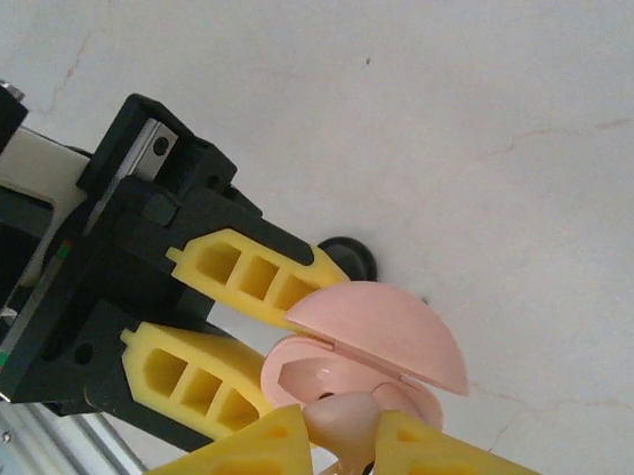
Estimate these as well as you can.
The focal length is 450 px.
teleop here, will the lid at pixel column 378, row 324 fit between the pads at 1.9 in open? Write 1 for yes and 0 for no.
1
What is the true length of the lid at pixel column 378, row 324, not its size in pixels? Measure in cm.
roughly 4.0 cm
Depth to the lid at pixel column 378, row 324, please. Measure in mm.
roughly 102 mm
